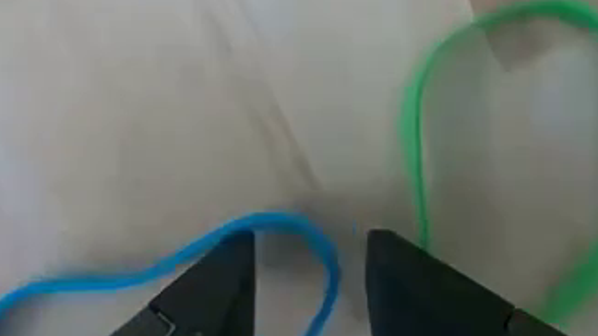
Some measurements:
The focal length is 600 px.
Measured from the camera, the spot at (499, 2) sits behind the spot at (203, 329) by 3.8 centimeters.
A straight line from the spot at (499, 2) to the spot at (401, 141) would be 3.0 centimeters long.
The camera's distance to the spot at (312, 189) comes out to 10.9 centimeters.
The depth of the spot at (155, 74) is 10.6 centimeters.
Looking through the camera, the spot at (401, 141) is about 10.8 centimeters away.
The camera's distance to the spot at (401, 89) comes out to 10.7 centimeters.
